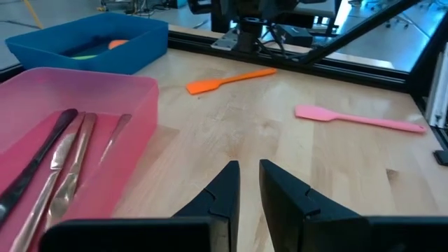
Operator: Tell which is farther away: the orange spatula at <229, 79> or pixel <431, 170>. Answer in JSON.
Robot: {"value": "orange spatula at <229, 79>"}
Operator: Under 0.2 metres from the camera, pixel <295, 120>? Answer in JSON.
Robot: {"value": false}
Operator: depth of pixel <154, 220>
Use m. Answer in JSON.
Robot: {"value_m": 0.036}
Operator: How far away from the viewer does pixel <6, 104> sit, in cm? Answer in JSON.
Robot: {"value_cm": 28.4}
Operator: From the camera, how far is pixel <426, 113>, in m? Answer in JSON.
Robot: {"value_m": 0.396}
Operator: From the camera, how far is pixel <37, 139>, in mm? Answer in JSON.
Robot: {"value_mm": 302}
